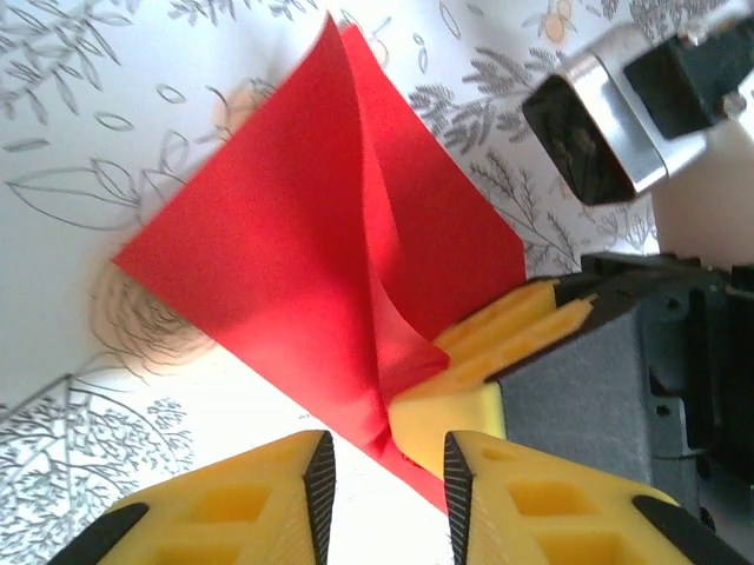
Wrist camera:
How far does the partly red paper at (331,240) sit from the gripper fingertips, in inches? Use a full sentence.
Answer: The partly red paper at (331,240) sits 2.6 inches from the gripper's fingertips.
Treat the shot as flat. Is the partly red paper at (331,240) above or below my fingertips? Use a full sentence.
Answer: The partly red paper at (331,240) appears above the fingertips in the shot.
